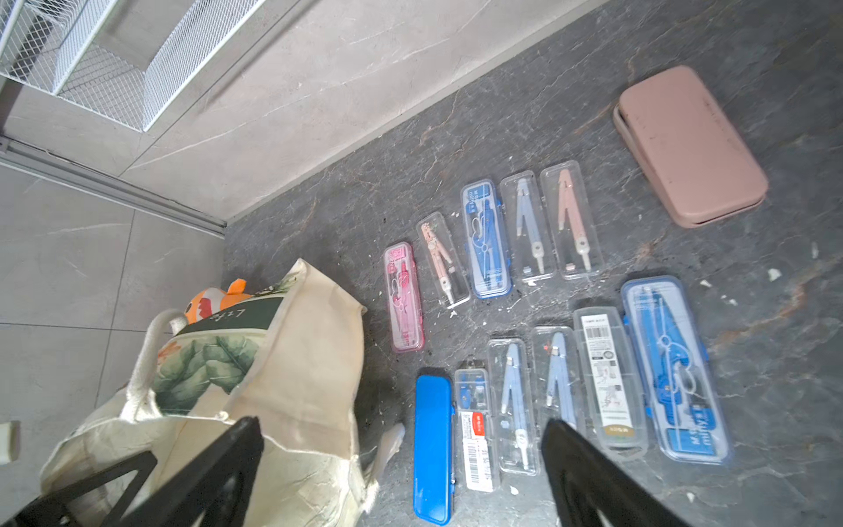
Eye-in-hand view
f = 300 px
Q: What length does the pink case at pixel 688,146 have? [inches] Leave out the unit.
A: 6.9
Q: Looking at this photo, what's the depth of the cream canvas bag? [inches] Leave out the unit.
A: 12.4
